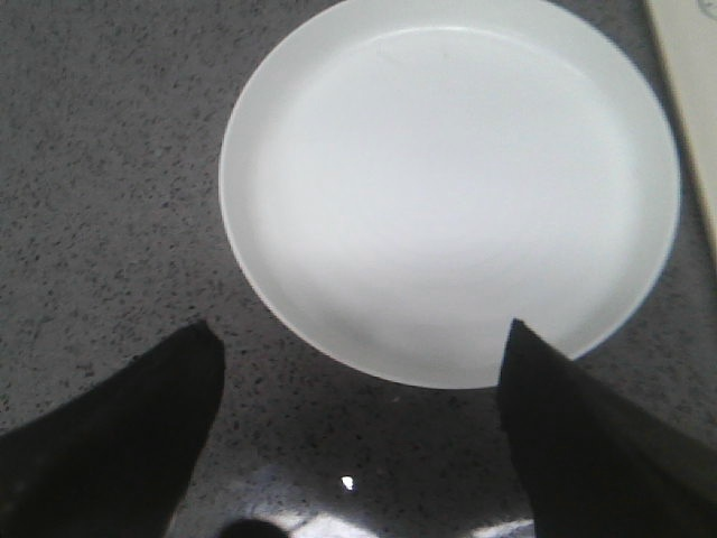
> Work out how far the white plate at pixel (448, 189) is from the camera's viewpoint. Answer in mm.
244mm
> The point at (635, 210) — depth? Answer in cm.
23.2cm
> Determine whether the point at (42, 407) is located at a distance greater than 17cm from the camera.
yep
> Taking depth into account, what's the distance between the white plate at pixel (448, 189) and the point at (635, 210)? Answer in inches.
3.1in
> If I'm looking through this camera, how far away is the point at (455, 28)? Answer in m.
0.271m
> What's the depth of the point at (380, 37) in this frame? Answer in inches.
10.8in
